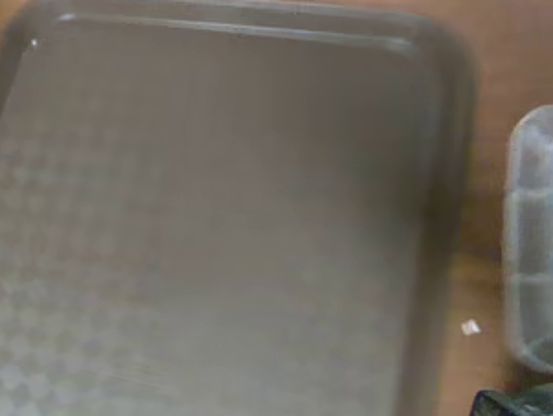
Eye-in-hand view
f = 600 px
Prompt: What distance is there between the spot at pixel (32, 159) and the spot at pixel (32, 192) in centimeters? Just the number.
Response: 2.3

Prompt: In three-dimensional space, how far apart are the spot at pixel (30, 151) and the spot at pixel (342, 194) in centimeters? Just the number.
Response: 19.8

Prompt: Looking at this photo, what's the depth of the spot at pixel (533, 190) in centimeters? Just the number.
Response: 34.3

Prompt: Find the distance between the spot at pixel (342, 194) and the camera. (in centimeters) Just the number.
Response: 34.9

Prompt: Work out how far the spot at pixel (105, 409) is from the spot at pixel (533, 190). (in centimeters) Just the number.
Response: 25.6

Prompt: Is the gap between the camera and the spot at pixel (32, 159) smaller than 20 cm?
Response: No

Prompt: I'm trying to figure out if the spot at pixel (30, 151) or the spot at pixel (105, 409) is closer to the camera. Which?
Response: spot at pixel (105, 409)

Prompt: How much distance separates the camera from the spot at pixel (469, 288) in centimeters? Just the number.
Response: 33.1

